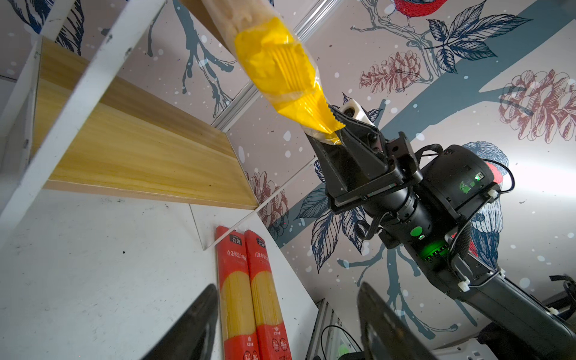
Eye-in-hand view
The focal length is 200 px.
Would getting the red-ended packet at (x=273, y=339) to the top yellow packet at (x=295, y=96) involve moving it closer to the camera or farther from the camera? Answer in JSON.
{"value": "closer"}

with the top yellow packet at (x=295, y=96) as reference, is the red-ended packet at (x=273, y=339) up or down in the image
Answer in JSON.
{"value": "down"}

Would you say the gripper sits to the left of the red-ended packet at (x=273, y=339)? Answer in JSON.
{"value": false}

